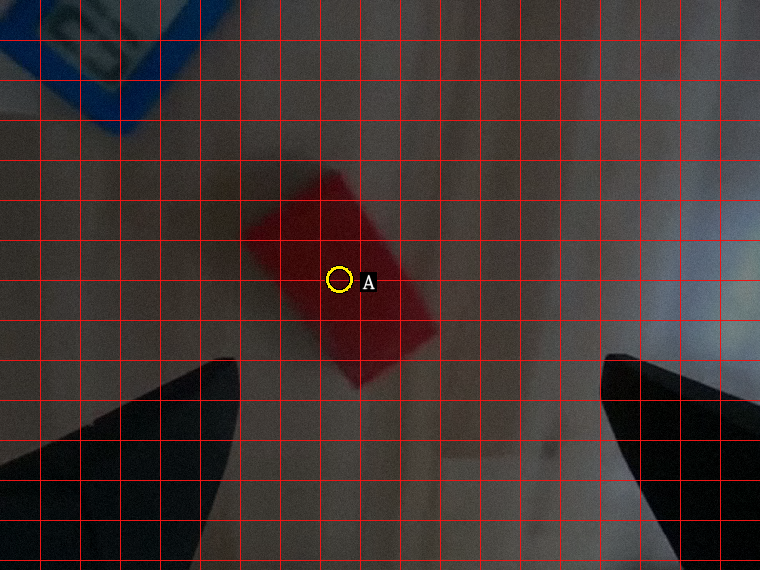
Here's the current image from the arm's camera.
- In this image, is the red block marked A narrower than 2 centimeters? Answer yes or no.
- no
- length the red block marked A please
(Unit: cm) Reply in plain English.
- The real-world length of the red block marked A comes to approximately 6.0 centimeters.
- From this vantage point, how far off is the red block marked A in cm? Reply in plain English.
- In camera coordinates, the red block marked A has a depth of 15.3 centimeters.
